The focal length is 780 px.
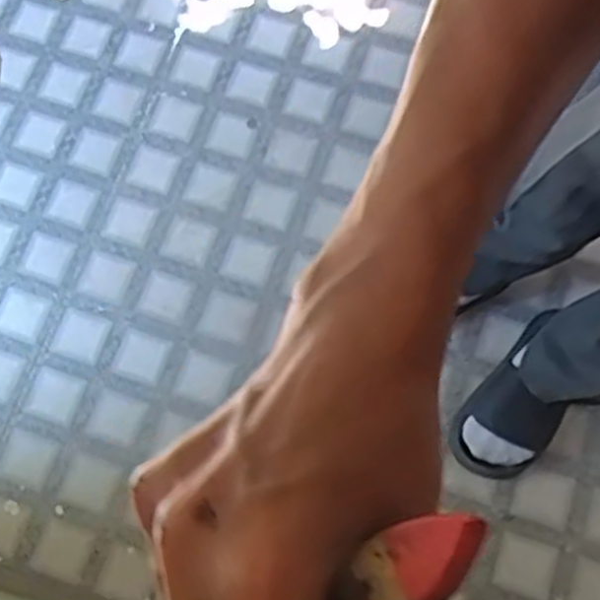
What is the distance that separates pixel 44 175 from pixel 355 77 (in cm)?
55.1

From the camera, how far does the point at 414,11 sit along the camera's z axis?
4.671 ft

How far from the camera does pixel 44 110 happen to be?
1275 millimetres

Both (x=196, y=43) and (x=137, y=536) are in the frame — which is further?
(x=196, y=43)

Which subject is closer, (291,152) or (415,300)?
(415,300)

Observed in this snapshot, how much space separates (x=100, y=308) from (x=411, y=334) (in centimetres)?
99.6

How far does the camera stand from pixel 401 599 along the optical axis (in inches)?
7.46

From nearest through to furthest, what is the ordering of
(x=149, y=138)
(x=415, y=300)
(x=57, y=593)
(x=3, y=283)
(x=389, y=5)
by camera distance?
(x=415, y=300), (x=57, y=593), (x=3, y=283), (x=149, y=138), (x=389, y=5)

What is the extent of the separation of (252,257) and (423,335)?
39.34 inches

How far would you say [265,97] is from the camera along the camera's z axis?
4.392 feet

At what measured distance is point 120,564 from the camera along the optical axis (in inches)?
40.54

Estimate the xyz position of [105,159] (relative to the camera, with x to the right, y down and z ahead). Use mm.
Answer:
(-319, -231, 1259)

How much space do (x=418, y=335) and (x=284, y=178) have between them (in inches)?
41.80

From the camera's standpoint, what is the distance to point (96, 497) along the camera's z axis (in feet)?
3.502

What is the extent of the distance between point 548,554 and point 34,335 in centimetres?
79.4

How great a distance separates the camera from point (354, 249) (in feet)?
0.845

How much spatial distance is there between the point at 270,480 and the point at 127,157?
1.141 m

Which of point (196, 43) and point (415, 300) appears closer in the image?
point (415, 300)

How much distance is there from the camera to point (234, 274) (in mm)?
1220

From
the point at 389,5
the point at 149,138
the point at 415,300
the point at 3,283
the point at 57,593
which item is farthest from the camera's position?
the point at 389,5

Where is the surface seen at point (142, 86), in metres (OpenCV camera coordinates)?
(-0.267, -0.360, 1.310)

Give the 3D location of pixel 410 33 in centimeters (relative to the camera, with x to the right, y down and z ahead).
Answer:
(18.6, -46.0, 141.7)

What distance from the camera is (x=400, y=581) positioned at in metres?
0.192
